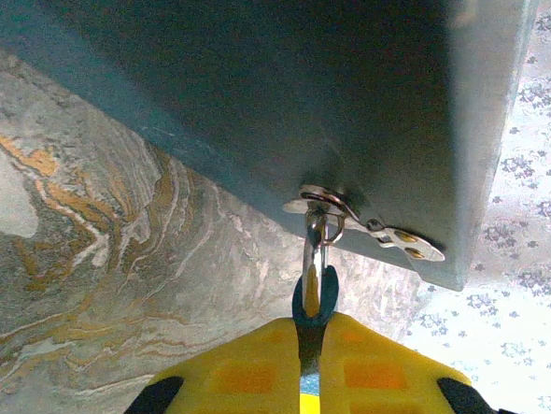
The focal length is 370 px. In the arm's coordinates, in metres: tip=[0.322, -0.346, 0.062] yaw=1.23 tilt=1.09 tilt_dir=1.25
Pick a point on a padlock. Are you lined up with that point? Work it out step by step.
Padlock: pixel (330, 293)
Where the gripper would land if it went straight down: (180, 288)
Gap right in the image ≈ 0.008 m
Gap up in the image ≈ 0.009 m
Image right, in the arm's axes = (cos(yaw), sin(yaw)) = (cos(1.23), sin(1.23)) = (0.334, 0.942)
Image up, in the arm's axes = (-sin(yaw), cos(yaw)) = (-0.942, 0.334)
Move = gap right * image right + gap up * image up = 0.008 * (0.334, 0.942) + 0.009 * (-0.942, 0.334) = (-0.006, 0.011) m
Target = tip + move = (0.322, -0.346) + (-0.006, 0.011) = (0.316, -0.335) m
Length of the move = sqrt((-0.006)^2 + 0.011^2) = 0.013 m
Lined up (within 0.02 m)? 0.013 < 0.02, so yes
